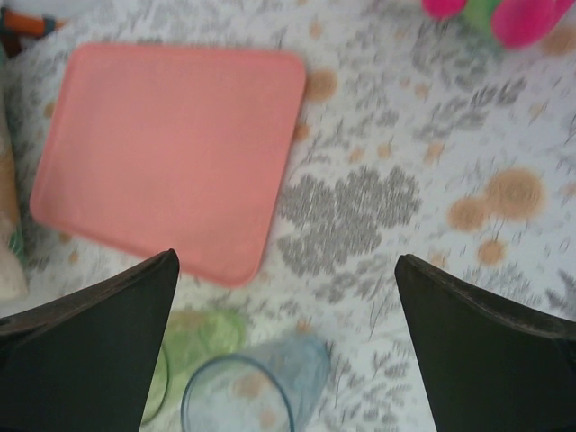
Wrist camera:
The salmon-pink rectangular tray at pixel (165, 157) is placed, relative to the pink-and-green plush toy, to the left in this shot.
The vertical direction in the picture that takes the salmon-pink rectangular tray at pixel (165, 157) to the pink-and-green plush toy is up.
the salmon-pink rectangular tray at pixel (165, 157) is the destination; in depth from the camera, the pink-and-green plush toy goes farther
